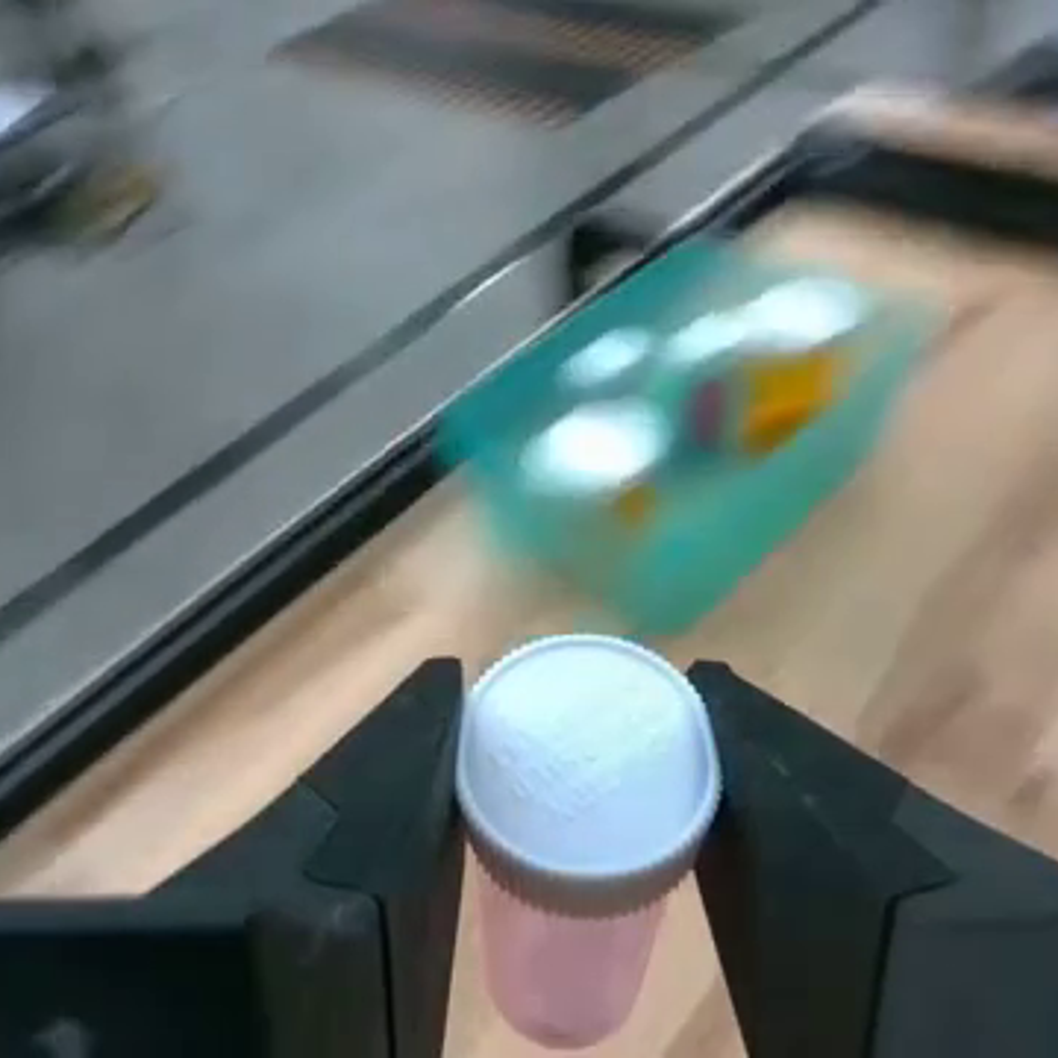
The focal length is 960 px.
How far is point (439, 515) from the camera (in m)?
0.447
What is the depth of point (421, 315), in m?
2.092
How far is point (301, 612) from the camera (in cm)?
41.4
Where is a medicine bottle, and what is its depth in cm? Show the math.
Position in the image: (574, 839)
Endpoints: (471, 841), (700, 841)
Size in pixels = 700 − 471 = 229 px
Physical size ≈ 2.1 cm
Depth = focal length × physical size ÷ size in pixels = 960 × 2.1 ÷ 229 = 8.8 cm
